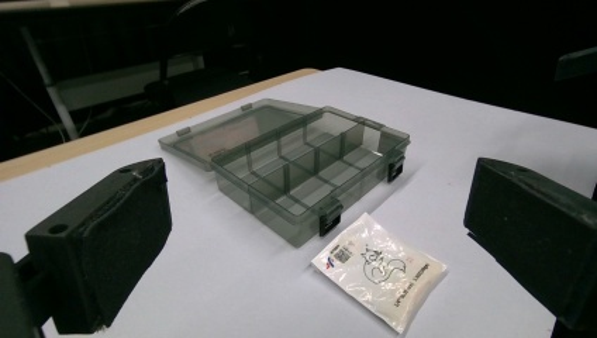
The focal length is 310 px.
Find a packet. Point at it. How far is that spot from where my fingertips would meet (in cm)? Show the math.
Where the fingertips would meet: pixel (325, 174), depth ≈ 11.2 cm
Packet: pixel (385, 272), depth ≈ 24.9 cm
Ahead = object depth - fingertip depth = 24.9 - 11.2 = 13.7 cm
Right of the fingertips ≈ 6.1 cm
Down from the fingertips ≈ 8.2 cm
Distance = √(ahead² + right² + down²) = √(13.7² + 6.1² + 8.2²) = 17.1 cm
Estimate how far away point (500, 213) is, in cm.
8.1
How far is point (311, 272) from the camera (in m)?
0.256
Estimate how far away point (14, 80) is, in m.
1.413
